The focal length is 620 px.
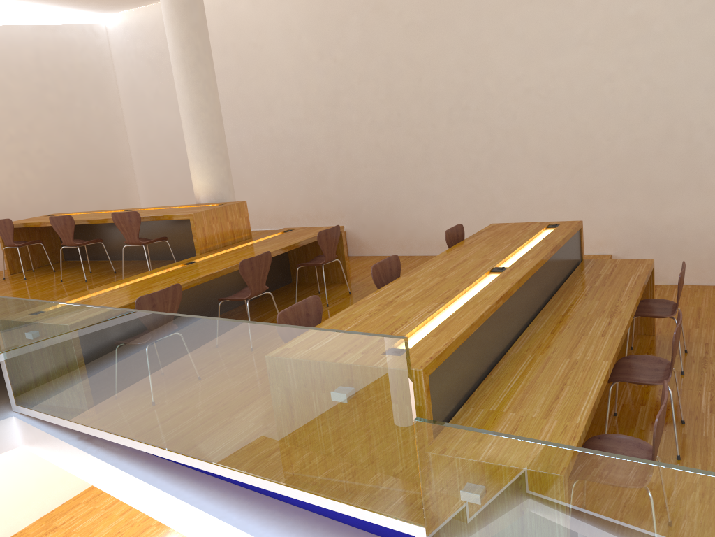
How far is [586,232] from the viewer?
6.40m

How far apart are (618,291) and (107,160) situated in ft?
24.9

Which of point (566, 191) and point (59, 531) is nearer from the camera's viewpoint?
point (566, 191)

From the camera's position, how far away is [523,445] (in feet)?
6.77

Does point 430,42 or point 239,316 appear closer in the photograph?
point 239,316

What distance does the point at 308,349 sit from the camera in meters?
2.52

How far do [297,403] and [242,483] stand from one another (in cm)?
97

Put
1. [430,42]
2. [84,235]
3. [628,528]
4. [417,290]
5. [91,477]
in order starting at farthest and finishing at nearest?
[84,235] > [430,42] > [91,477] > [417,290] > [628,528]

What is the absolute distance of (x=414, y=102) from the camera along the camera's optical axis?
6987 mm

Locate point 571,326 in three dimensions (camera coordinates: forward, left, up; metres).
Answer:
(3.55, -1.23, -0.33)

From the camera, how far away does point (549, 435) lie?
2.39 m

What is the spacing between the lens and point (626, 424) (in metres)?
3.59

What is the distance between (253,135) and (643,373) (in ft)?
20.1

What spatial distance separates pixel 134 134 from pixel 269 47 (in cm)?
285

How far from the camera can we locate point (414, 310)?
313 cm

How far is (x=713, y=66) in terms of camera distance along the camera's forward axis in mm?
5509

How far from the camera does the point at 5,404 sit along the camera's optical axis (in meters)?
4.35

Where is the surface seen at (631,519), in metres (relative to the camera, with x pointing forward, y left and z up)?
(1.91, -0.85, -0.77)

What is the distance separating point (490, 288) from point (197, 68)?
14.2 ft

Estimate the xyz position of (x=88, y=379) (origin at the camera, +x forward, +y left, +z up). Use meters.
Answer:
(3.57, 1.55, -0.64)

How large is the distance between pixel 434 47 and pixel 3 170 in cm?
553

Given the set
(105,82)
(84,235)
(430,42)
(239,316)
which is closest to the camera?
(239,316)

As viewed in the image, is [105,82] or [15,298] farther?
[105,82]
